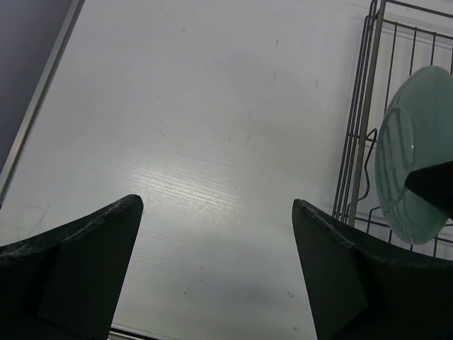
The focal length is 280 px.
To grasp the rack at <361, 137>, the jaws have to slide right.
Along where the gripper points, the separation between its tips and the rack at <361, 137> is 0.196 meters.
